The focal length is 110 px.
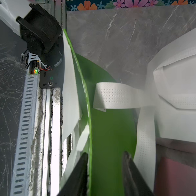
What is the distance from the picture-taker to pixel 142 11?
20.04 inches

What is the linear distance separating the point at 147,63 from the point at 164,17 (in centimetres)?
27.8

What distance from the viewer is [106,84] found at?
10.1cm

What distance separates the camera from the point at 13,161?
0.957ft

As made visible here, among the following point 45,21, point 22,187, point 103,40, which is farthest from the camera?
point 103,40

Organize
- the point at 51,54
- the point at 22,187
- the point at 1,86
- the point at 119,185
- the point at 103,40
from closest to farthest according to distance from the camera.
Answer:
the point at 119,185 → the point at 22,187 → the point at 51,54 → the point at 1,86 → the point at 103,40

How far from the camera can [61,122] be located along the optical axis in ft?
1.08

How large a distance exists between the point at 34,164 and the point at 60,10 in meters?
0.55

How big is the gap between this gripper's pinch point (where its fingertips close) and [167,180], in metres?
0.21

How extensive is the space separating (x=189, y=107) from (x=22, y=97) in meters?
0.43

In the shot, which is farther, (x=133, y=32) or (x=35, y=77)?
(x=133, y=32)

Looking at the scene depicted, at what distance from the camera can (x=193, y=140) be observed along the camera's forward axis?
16.3 centimetres

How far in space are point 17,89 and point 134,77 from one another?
38.9 cm

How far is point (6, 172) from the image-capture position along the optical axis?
284 millimetres

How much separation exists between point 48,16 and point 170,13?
0.56 m

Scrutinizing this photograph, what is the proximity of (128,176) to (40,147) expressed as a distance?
0.987ft

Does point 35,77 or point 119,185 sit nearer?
point 119,185

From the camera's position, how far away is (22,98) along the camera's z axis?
349 millimetres

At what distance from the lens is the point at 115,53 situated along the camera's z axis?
420mm

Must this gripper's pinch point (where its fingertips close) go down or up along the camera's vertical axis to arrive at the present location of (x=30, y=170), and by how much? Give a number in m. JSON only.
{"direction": "down", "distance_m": 0.119}

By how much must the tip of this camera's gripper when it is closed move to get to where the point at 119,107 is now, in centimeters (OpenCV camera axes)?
(1.6, -4.0, 1.0)

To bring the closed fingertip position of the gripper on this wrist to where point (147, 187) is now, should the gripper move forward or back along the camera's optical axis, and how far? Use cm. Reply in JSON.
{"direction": "back", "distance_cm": 4.1}

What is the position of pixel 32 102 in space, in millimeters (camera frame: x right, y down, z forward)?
(-199, 12, 344)

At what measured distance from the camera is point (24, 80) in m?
0.37

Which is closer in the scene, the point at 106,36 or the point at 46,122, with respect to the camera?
the point at 46,122

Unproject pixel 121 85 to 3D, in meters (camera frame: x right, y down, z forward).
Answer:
(0.024, -0.012, 0.108)

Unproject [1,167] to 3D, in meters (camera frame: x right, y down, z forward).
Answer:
(-0.241, 0.161, 0.288)
